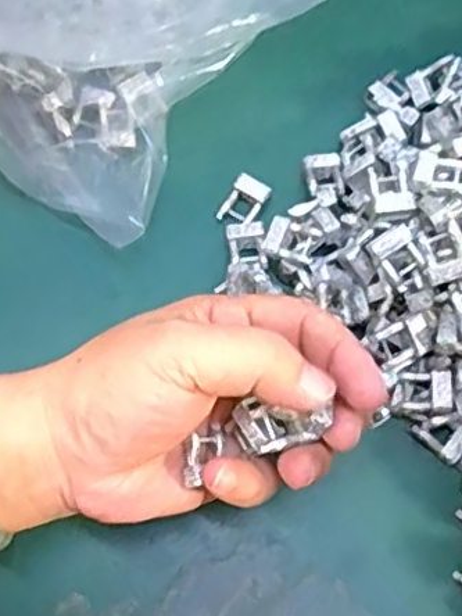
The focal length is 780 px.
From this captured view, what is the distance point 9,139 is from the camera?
360mm

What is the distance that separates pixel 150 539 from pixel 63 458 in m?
0.078

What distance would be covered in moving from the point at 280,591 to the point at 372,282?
13.1 centimetres

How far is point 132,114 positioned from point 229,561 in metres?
0.201

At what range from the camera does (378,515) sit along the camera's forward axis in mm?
316

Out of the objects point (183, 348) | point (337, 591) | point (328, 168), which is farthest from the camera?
point (328, 168)

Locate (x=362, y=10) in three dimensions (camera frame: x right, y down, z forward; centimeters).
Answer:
(6.5, -14.7, 40.2)

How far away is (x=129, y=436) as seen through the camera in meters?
0.238

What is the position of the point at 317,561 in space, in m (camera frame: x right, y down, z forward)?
(0.034, 0.102, 0.309)

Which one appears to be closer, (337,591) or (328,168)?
(337,591)

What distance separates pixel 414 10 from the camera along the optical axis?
40.2 centimetres

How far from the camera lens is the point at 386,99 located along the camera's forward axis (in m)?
0.362

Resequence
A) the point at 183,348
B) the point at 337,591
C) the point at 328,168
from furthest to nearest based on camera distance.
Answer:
1. the point at 328,168
2. the point at 337,591
3. the point at 183,348

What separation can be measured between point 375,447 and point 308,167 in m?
0.127

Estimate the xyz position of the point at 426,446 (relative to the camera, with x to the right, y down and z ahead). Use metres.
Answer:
(0.080, 0.057, 0.321)

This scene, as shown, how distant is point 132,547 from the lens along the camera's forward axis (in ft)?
1.007

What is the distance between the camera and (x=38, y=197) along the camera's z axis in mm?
346

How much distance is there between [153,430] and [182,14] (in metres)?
0.175

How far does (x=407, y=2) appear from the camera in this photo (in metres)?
0.403

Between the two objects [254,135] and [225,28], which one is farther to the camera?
[254,135]

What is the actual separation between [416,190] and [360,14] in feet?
0.435

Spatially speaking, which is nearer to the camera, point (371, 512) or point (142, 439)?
point (142, 439)

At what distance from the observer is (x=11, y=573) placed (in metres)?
0.300
